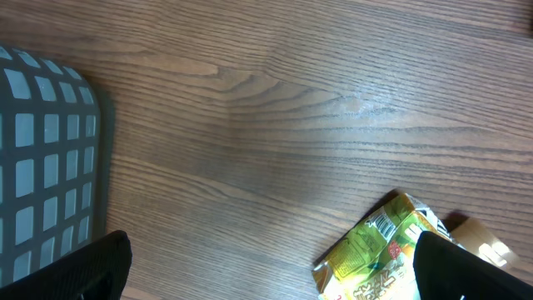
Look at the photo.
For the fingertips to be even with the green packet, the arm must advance 109 millimetres.
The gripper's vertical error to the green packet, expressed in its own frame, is 144 millimetres down.
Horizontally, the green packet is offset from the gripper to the right.
